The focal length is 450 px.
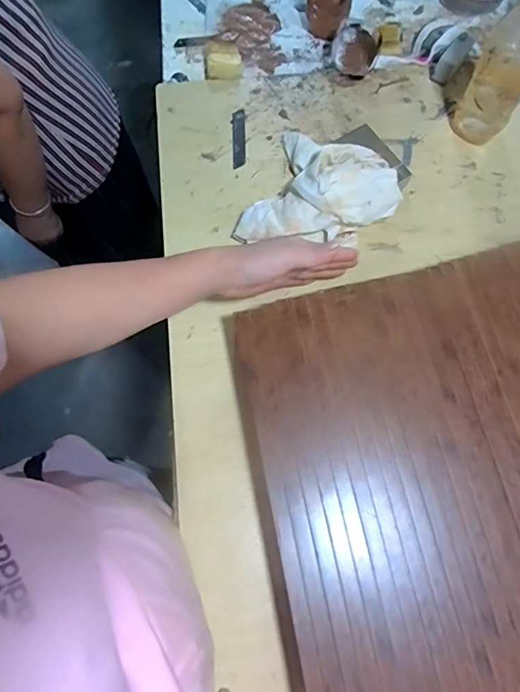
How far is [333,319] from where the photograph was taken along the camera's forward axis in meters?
0.485

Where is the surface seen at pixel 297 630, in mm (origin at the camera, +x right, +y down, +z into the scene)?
(33, 248, 402)

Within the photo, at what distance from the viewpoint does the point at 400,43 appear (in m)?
0.677

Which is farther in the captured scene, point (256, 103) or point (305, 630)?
point (256, 103)

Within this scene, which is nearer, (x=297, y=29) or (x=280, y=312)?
(x=280, y=312)

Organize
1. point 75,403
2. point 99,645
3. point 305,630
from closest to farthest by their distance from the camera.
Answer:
point 99,645, point 305,630, point 75,403

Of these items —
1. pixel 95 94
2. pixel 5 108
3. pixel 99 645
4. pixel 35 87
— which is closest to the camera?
pixel 99 645

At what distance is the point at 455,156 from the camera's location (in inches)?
24.36

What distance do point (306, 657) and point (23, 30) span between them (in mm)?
847

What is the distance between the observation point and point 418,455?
17.30 inches

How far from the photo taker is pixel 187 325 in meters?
0.544

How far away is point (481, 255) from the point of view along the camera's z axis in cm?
51.3

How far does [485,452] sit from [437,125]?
18.23 inches

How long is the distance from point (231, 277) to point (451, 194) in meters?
0.357

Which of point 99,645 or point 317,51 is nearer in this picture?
point 99,645

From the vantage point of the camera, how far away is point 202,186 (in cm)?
60.3

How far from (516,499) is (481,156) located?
45.6cm

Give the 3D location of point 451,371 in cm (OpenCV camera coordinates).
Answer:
(19.6, 2.6, 46.0)

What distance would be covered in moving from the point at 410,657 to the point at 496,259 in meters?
0.408

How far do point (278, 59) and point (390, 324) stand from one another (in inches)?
18.70

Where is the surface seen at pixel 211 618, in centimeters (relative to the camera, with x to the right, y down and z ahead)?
(-4.7, 26.5, 45.1)

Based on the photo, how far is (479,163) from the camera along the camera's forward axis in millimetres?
614

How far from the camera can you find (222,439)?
50.6 cm
